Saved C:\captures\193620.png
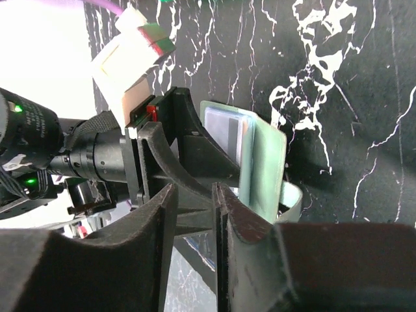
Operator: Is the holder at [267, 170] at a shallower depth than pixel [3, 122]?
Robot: no
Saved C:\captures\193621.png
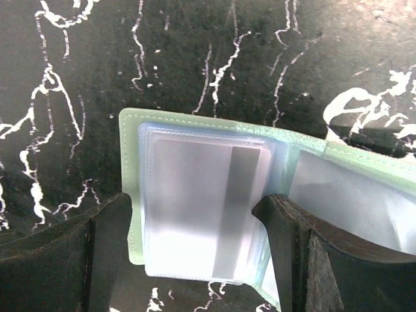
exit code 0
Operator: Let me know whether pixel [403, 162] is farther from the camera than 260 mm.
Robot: no
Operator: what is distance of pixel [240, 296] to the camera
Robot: approx. 190 mm
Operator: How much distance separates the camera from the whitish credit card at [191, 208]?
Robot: approx. 155 mm
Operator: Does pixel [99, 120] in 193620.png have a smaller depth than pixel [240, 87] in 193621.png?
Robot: no
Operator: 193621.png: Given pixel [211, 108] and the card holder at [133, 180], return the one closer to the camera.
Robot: pixel [211, 108]
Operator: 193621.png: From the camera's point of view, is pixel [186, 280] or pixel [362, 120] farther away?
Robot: pixel [186, 280]
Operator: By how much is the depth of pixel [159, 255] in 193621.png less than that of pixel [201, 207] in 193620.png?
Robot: 41 mm
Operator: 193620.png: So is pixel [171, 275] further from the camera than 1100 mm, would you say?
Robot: no
